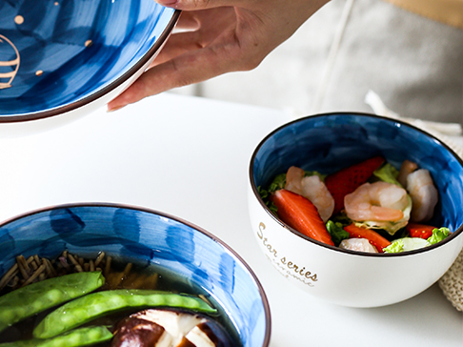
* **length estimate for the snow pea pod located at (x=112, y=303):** 0.079 meters
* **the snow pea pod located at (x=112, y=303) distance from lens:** 0.587 meters
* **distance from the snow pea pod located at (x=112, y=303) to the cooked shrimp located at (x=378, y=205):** 0.184 meters
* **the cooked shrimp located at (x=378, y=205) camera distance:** 0.690 meters
